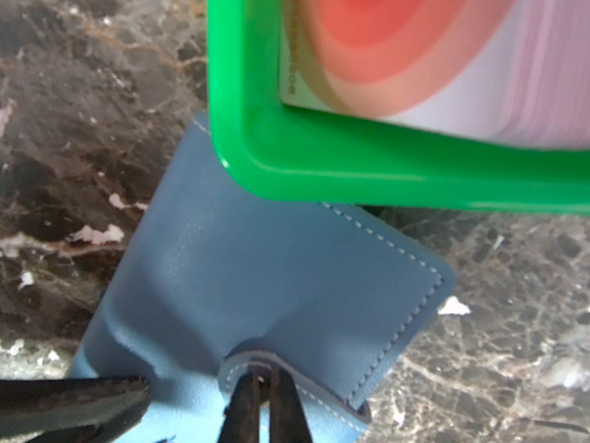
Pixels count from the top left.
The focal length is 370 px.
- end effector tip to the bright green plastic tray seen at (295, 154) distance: 0.064 meters
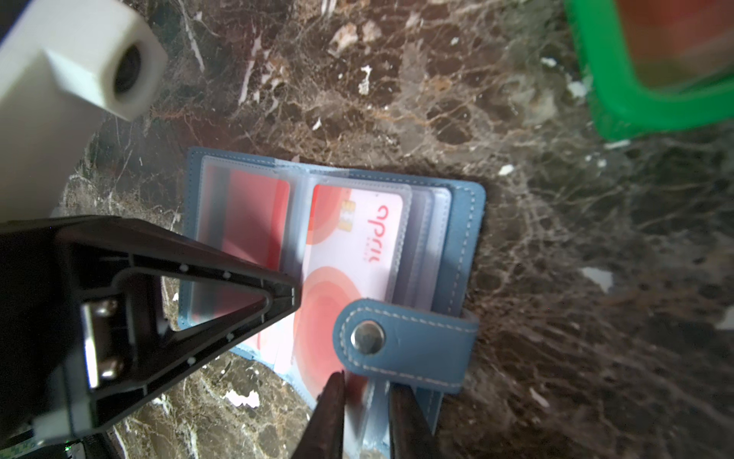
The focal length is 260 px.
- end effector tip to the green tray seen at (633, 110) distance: 0.099 meters
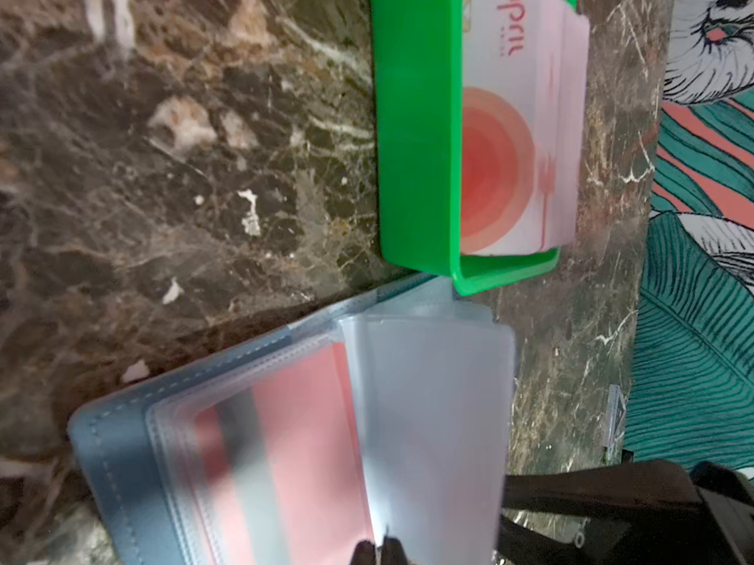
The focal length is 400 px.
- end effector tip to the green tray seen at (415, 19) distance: 0.143 meters
